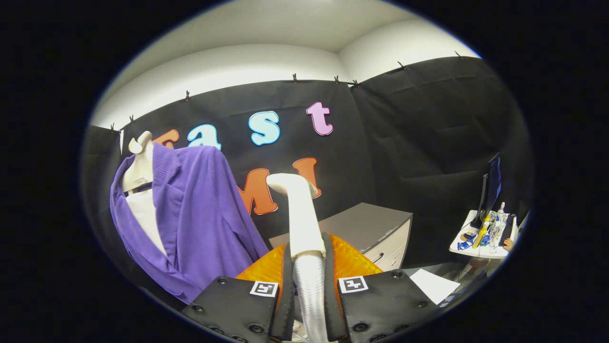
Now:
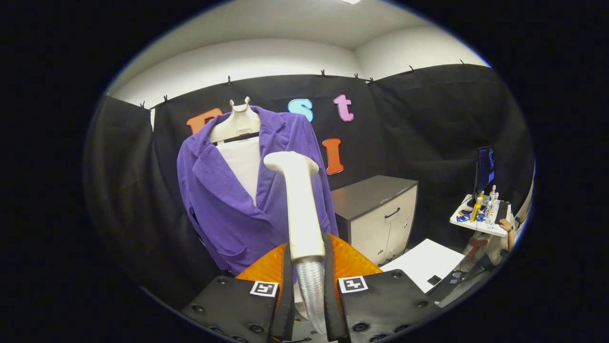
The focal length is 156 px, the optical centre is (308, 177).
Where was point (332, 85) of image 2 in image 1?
[305, 91]
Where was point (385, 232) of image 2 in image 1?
hidden
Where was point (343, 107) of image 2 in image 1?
[319, 118]
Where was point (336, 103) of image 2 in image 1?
[309, 113]
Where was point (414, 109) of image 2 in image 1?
[406, 114]
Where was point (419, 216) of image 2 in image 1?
[415, 240]
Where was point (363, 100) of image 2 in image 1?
[345, 107]
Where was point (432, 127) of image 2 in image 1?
[429, 136]
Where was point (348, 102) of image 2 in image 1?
[325, 111]
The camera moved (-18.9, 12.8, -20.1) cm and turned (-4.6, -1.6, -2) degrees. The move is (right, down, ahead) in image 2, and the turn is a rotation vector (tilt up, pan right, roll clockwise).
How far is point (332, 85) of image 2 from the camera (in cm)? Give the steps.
Same point in image 1: (305, 91)
Lens distortion: too large to triangulate
Depth by eye ~ 122.2 cm
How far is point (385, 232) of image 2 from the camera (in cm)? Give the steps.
Same point in image 1: hidden, so can't triangulate
Depth by eye ~ 66.9 cm
